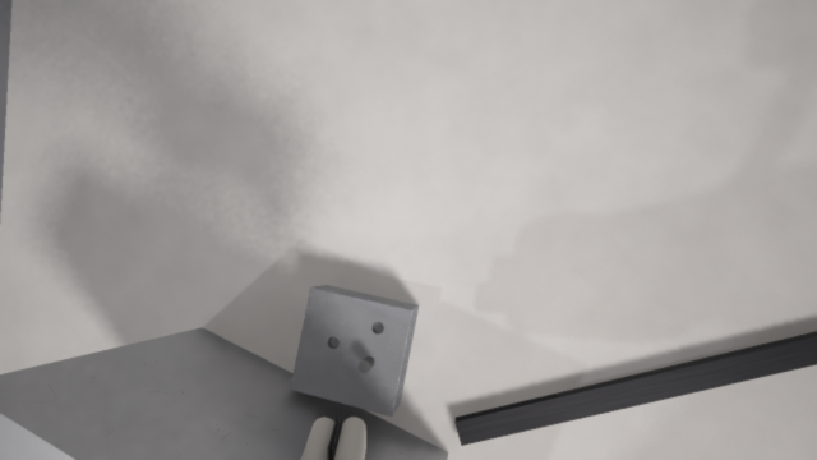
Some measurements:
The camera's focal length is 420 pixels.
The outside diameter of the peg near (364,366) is 0.7 cm.
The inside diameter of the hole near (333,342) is 0.7 cm.
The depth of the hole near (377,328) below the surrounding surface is 0.5 cm.
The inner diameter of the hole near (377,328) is 0.7 cm.
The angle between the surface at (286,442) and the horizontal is 90°.
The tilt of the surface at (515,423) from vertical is 90°.
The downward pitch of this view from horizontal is 80°.
